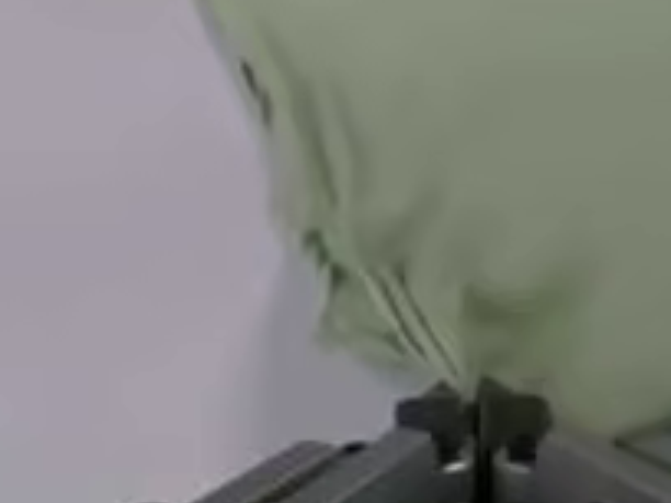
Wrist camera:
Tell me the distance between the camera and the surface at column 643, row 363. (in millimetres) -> 325
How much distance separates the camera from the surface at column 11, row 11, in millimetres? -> 546
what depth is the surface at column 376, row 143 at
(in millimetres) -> 412
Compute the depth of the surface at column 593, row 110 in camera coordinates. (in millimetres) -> 400
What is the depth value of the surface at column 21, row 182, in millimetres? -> 444
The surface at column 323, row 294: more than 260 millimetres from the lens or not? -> Yes.
